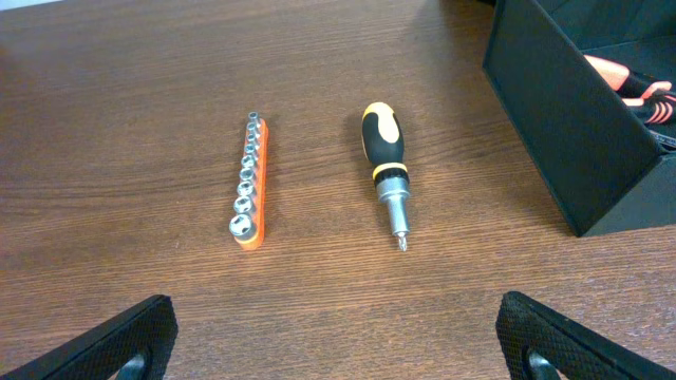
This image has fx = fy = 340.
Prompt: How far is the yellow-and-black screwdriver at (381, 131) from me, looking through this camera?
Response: 24.8 cm

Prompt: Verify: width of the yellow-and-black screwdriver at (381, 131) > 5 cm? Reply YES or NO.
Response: NO

